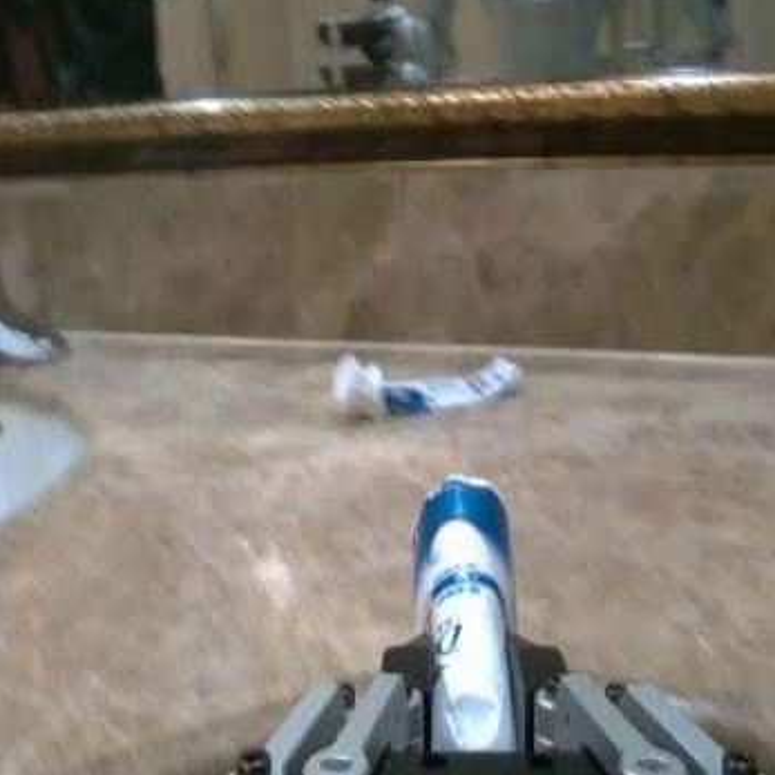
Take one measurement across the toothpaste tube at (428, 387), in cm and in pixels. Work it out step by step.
Physical size ≈ 15.1 cm
Edge pixels: (333, 384), (516, 390)
Size in the image = √((516 - 333)² + (390 - 384)²) = 183 px
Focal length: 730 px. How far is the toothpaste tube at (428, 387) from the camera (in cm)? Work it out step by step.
Distance = focal length × physical size / size in the image = 730 × 15.1 / 183 = 60.2 cm
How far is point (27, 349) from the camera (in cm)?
72.1
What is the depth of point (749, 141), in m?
0.586
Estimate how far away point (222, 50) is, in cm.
261.1
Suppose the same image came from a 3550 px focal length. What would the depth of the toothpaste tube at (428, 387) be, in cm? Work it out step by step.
Distance = focal length × physical size / size in the image = 3550 × 15.1 / 183 = 292.9 cm
